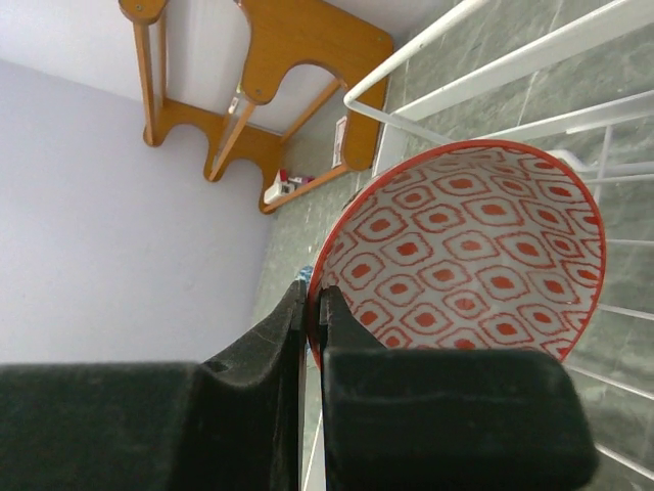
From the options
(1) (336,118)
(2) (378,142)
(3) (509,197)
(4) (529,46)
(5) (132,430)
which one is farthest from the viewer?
(1) (336,118)

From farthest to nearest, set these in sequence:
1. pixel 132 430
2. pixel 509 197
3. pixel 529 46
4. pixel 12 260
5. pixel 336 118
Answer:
pixel 12 260, pixel 336 118, pixel 509 197, pixel 529 46, pixel 132 430

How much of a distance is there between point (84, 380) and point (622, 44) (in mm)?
293

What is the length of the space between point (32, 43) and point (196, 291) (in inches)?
21.90

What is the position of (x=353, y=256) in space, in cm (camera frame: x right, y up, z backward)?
(0.8, -0.6, -17.2)

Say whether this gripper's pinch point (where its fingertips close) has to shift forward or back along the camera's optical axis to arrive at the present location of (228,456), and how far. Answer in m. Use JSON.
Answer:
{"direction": "back", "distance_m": 0.104}

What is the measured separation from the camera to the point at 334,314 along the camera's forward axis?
0.107 m

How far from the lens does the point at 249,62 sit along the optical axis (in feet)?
1.460

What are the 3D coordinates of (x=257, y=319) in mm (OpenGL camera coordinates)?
(-169, -168, -877)

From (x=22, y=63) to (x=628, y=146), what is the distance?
1020mm

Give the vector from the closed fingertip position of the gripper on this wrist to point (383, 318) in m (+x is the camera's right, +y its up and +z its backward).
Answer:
(0.025, -0.017, -0.032)

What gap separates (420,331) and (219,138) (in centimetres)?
82.2

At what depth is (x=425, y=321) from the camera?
0.183m

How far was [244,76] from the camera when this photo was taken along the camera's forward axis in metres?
0.443

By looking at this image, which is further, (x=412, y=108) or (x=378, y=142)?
(x=378, y=142)

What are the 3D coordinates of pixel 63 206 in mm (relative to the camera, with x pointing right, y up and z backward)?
(-560, 75, -823)

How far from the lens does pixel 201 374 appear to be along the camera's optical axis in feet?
0.114

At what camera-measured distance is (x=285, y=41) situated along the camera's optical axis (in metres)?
0.462

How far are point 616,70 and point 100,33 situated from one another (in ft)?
2.370

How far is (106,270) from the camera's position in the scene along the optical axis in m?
0.848

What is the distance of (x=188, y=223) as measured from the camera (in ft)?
2.993

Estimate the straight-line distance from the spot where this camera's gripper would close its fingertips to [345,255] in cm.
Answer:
2.5

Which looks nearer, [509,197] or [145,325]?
[509,197]

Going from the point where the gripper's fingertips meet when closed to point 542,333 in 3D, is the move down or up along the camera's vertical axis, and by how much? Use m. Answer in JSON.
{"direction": "down", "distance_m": 0.023}

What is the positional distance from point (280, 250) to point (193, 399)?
0.787 m

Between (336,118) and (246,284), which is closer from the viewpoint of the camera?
(336,118)

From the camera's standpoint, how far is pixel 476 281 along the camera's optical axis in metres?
0.181
